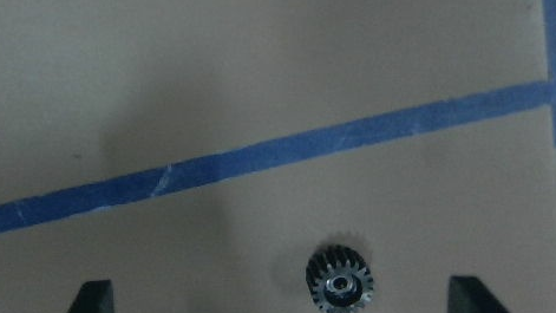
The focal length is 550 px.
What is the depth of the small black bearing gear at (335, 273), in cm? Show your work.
Physical size ≈ 2.4 cm
Endpoints: (324, 248), (353, 312)
Size in pixels = √((353 - 324)² + (312 - 248)²) = 70 px
Distance = focal length · physical size / size in pixels = 550 · 2.4 / 70 = 18.9 cm
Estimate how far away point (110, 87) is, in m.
0.175
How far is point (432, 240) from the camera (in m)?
0.195
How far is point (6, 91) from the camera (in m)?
0.173
